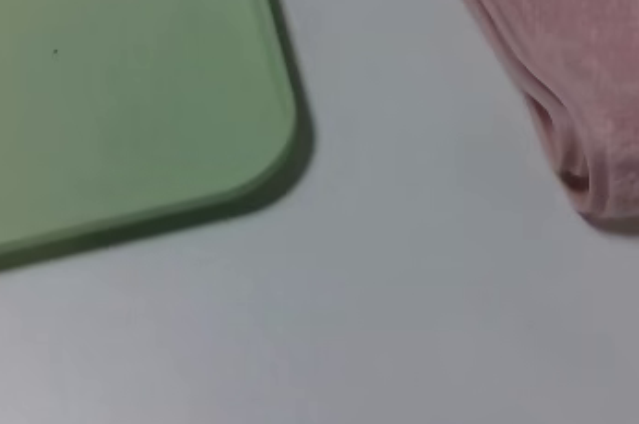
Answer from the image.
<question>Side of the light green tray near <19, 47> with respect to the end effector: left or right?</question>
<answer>Left.</answer>
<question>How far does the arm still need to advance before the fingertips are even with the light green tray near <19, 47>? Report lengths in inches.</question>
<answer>Approximately 12.6 inches.</answer>
